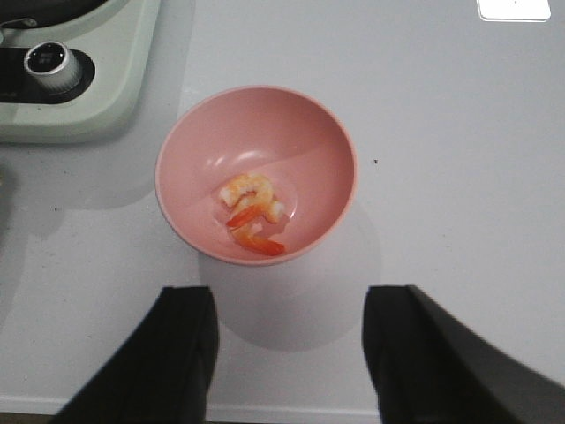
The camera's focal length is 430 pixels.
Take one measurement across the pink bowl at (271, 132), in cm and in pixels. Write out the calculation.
Physical size ≈ 13.2 cm
Edges: (155, 175), (356, 175)
Size in pixels = 356 − 155 = 201 px
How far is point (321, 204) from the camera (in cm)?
31.6
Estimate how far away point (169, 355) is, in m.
0.08
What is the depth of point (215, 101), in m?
0.31
